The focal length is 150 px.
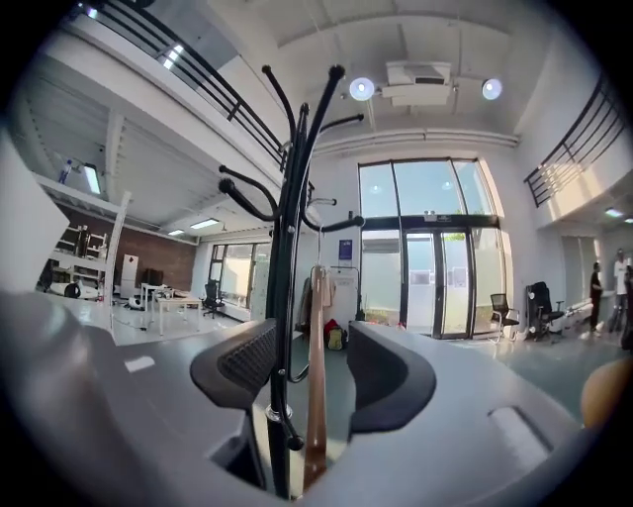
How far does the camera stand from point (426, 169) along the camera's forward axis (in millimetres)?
2969

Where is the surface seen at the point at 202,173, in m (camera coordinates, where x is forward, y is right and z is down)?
(1.762, -1.679, -1.121)

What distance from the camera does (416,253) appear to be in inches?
112.12

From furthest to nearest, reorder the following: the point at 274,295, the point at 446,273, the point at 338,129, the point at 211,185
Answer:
the point at 338,129, the point at 446,273, the point at 211,185, the point at 274,295

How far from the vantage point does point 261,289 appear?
3.210 metres

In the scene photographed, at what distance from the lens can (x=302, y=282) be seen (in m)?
3.337

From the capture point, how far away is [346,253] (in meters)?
3.122

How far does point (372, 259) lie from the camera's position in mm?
3133

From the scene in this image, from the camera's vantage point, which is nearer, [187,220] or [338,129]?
[187,220]

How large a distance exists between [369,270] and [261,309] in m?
2.515

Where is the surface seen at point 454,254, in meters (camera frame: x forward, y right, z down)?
(2.528, 2.969, 0.117)

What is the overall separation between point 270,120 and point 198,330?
15.475 feet

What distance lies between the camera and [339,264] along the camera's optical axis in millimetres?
3113

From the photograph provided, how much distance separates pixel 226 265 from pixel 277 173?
4010 mm

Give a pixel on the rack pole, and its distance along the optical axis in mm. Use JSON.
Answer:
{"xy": [282, 298], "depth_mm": 253}

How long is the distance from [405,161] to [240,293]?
595.4 centimetres

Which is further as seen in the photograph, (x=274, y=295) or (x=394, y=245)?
(x=394, y=245)

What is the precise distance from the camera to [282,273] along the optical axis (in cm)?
26.0
